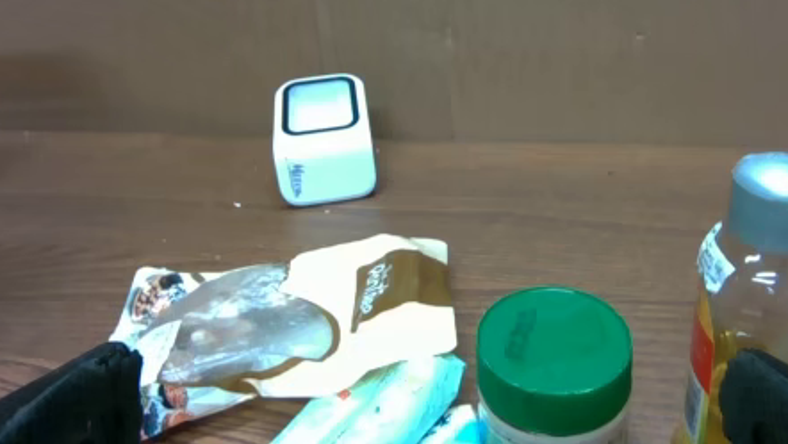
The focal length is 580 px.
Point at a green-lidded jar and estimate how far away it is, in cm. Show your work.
Pixel: (555, 343)
Endpoints: (480, 386), (630, 386)
Apparent size = 630 - 480 = 150 px
Actual size: about 6.0 cm
Depth = focal length * actual size / apparent size = 580 * 6.0 / 150 = 23.2 cm
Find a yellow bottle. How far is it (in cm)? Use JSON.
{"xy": [765, 284], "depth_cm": 19.9}
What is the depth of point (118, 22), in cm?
71.9
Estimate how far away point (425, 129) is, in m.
0.672
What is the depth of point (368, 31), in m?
0.638
